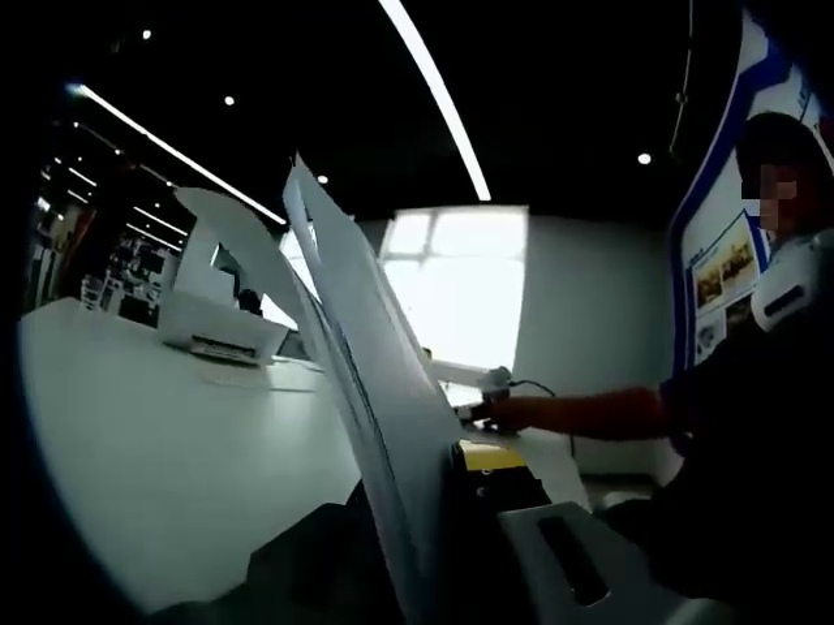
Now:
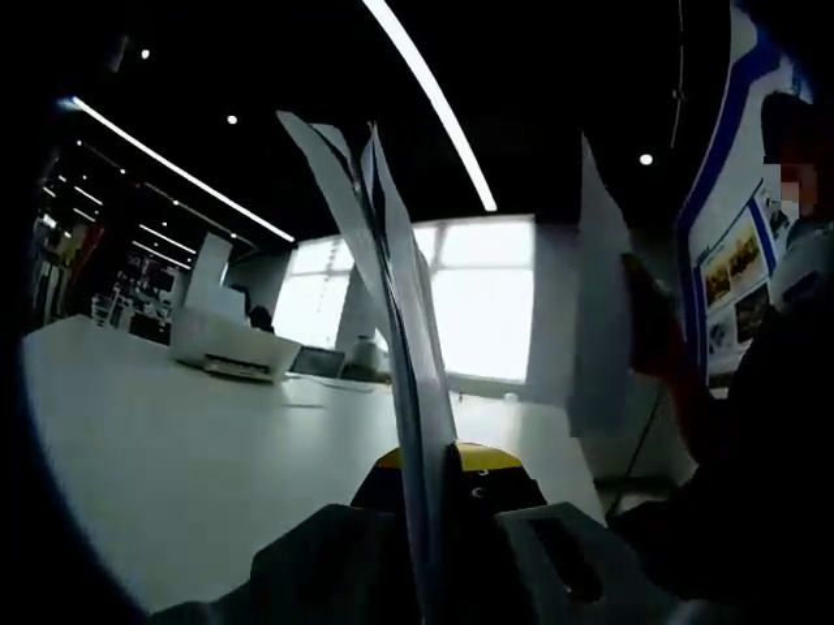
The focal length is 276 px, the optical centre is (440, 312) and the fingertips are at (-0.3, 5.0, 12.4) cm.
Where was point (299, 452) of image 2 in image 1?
[289, 438]
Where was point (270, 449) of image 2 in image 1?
[259, 436]
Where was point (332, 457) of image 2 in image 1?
[322, 444]
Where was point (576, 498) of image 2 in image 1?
[572, 495]
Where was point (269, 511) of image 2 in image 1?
[258, 499]
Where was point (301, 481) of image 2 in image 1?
[294, 469]
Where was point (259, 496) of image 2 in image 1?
[248, 484]
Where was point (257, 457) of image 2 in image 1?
[247, 444]
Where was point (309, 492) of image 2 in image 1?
[303, 481]
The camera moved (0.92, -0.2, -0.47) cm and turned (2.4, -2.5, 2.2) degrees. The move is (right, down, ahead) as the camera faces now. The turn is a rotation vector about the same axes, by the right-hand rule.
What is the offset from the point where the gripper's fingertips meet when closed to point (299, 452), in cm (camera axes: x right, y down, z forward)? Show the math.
Match in image 1: (289, 438)
Lens distortion: too large to triangulate
Depth ≈ 26.9 cm
Right of the camera ≈ -17.2 cm
Down from the camera ≈ 16.9 cm
From the fingertips = (right, down, depth) - fingertips = (-17.2, 16.9, 26.9) - (-0.3, 5.0, 12.4) = (-16.9, 11.9, 14.5) cm
If I closed now, would that point be between the fingertips? no
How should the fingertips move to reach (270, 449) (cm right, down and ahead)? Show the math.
Match in image 1: (259, 436)
Lens distortion: too large to triangulate
Depth ≈ 24.3 cm
Right of the camera ≈ -19.7 cm
Down from the camera ≈ 15.8 cm
From the fingertips = (right, down, depth) - fingertips = (-19.7, 15.8, 24.3) - (-0.3, 5.0, 12.4) = (-19.4, 10.8, 11.9) cm
If I closed now, would that point be between the fingertips? no
